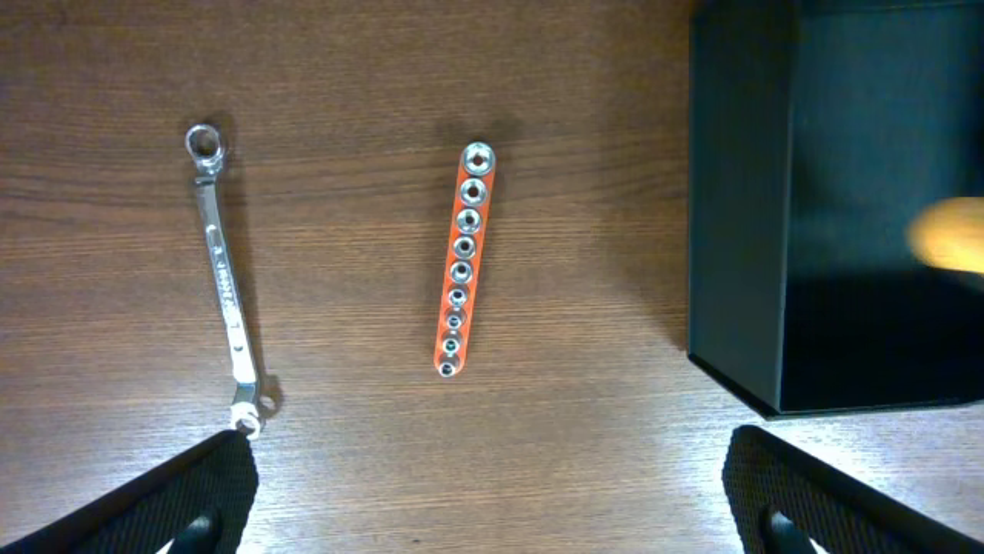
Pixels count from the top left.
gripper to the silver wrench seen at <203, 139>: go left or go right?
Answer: I'd say left.
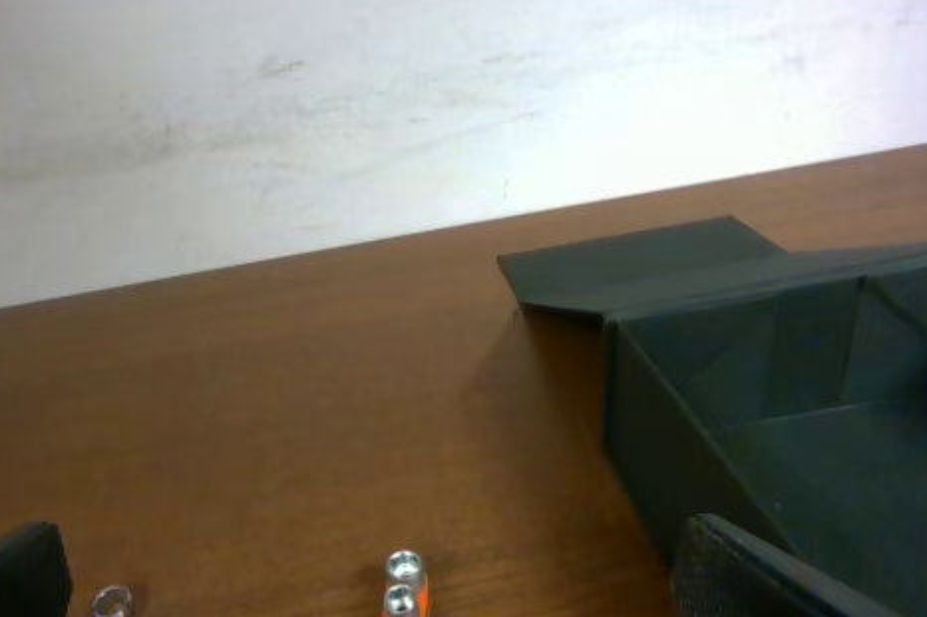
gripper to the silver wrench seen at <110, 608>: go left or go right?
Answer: I'd say left.
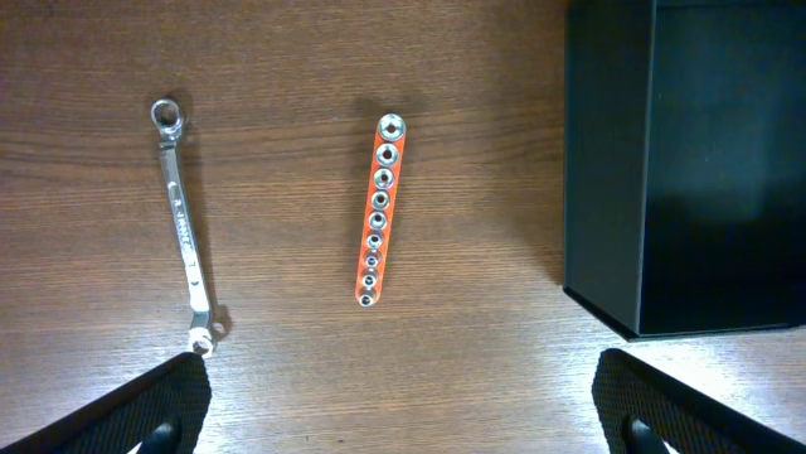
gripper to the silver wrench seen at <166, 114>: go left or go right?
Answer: I'd say left.
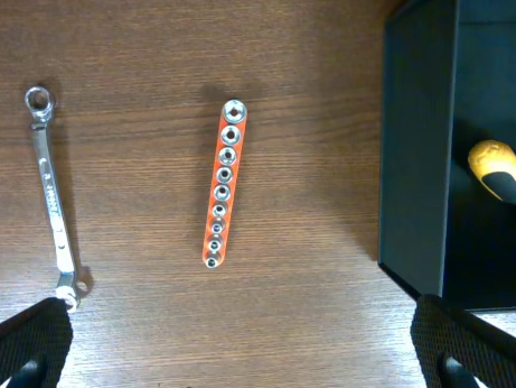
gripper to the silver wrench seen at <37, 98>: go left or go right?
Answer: I'd say left.
